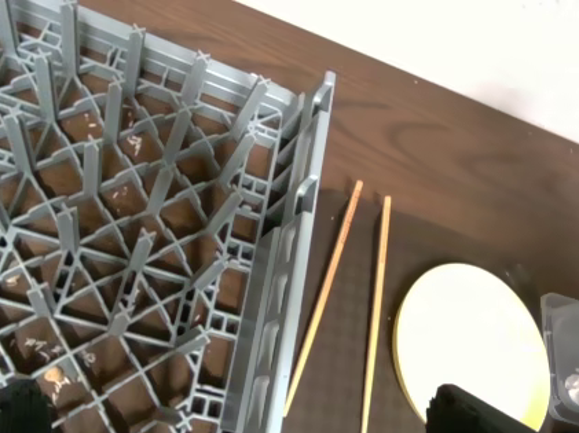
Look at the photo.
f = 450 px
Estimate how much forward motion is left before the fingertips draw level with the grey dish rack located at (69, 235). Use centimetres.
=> 21.9
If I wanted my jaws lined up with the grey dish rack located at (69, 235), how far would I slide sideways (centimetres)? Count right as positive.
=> -12.0
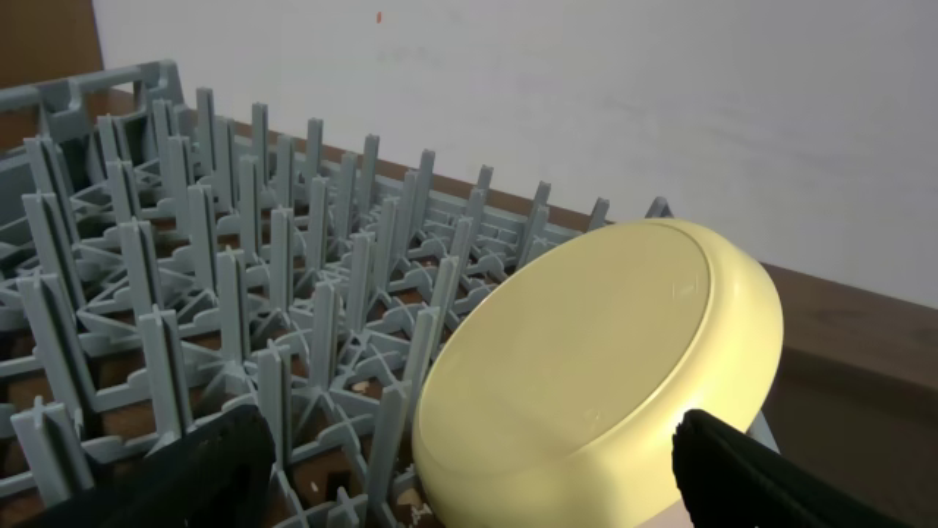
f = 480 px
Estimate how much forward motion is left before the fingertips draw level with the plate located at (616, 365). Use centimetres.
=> 6.8
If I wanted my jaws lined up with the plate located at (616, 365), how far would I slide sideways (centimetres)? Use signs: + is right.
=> 5.3
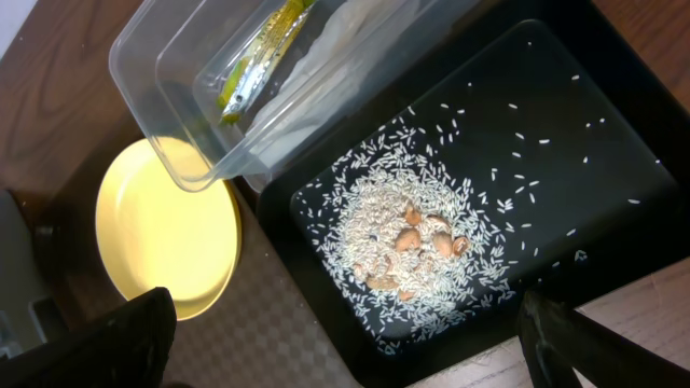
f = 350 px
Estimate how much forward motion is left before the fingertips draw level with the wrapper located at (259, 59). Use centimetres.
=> 23.1
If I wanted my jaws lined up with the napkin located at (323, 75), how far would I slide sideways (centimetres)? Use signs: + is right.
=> -1.3
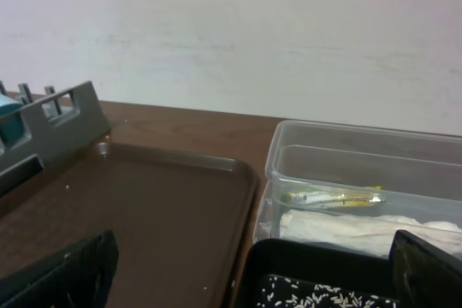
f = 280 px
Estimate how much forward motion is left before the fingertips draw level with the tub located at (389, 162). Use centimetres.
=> 23.7
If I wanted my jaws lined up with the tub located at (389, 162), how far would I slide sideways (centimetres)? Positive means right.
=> 17.2
